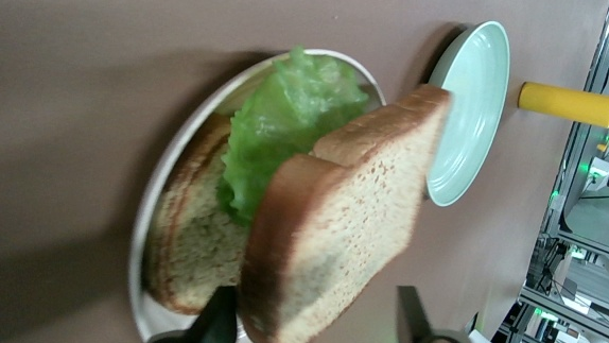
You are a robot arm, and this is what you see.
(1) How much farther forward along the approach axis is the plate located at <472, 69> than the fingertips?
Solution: The plate located at <472, 69>: 0.299 metres.
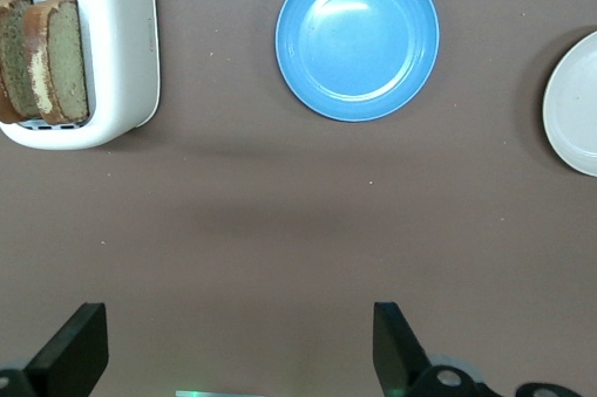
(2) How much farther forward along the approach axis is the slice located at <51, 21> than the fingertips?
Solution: The slice located at <51, 21>: 0.206 metres.
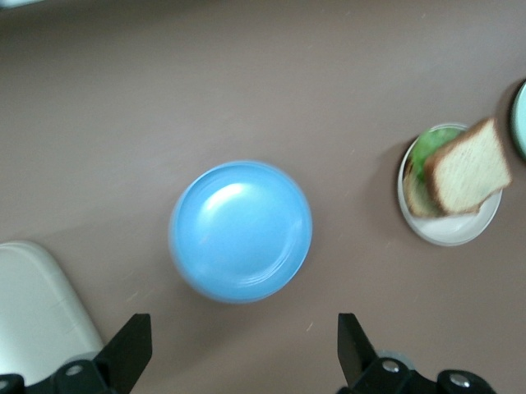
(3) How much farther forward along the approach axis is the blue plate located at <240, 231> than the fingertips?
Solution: The blue plate located at <240, 231>: 0.306 metres.
